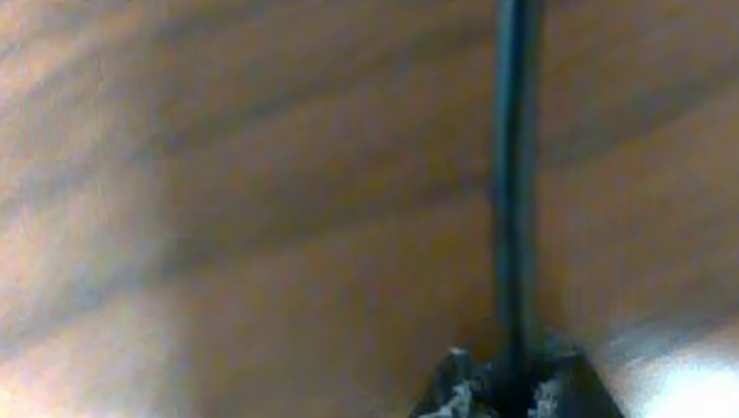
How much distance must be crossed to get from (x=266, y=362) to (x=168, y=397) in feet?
0.043

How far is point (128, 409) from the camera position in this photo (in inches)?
4.13

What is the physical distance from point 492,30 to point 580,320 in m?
0.035

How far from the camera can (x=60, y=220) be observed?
0.328ft

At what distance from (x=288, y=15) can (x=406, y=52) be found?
0.045 ft

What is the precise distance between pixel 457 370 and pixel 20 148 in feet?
0.185

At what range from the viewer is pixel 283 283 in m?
0.098

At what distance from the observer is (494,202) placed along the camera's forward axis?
0.296 ft

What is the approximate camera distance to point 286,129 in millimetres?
92

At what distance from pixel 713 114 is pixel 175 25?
0.200 ft

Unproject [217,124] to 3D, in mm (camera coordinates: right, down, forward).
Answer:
(-17, -10, 93)

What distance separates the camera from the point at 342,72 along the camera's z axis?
0.090 metres

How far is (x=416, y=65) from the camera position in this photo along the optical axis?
8.8 cm

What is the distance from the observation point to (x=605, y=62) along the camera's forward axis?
0.085 meters

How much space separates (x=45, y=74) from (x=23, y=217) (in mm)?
17

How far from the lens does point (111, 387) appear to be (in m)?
0.105

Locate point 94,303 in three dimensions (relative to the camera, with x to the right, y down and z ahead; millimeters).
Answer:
(-32, 11, 102)

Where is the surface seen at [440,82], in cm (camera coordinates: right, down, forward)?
(0.8, -1.4, 8.8)
